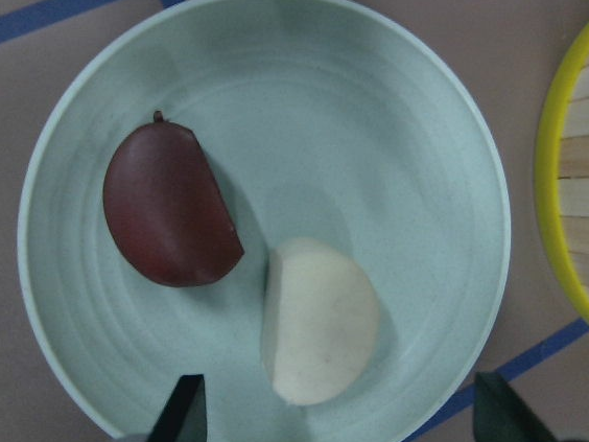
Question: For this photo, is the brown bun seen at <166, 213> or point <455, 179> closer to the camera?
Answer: the brown bun seen at <166, 213>

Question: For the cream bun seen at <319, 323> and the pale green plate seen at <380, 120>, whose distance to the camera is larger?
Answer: the pale green plate

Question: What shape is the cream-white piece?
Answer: It is roughly a half-round with one fairly straight side.

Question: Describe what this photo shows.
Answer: A pale round dish holds two toy-like pieces, one dark reddish-brown with a small stem and one cream-white. Part of a yellow-rimmed round object shows at the right, and dark gripper tips are visible along the bottom edge. The surface underneath is brownish with blue lines.

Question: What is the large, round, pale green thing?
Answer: A plate or shallow dish

